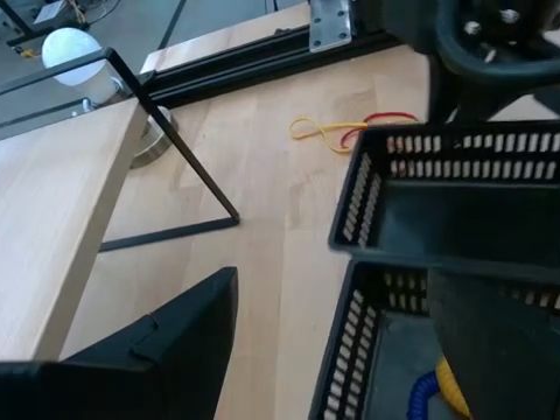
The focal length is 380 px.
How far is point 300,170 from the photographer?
36.9 cm

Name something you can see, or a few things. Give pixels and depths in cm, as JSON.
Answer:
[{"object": "banded tray", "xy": [387, 349], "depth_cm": 24.1}]

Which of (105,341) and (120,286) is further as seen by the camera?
(120,286)

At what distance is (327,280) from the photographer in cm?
29.0

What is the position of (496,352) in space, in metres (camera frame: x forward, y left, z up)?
(0.073, -0.043, -0.028)

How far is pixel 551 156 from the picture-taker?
0.817 ft

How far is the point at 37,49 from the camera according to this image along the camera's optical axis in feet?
11.98

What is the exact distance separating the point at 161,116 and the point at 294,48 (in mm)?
283

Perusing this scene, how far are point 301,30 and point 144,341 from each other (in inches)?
19.71

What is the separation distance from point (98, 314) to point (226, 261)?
0.13 meters

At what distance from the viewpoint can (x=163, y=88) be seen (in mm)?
562

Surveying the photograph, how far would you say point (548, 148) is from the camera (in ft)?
0.81

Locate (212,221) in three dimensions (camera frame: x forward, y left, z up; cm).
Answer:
(37.1, 6.5, -1.1)

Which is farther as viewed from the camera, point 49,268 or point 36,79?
point 36,79

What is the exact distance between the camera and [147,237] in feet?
1.29

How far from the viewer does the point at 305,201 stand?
0.34 m

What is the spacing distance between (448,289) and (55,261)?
0.18m

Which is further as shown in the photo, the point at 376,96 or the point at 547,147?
the point at 376,96
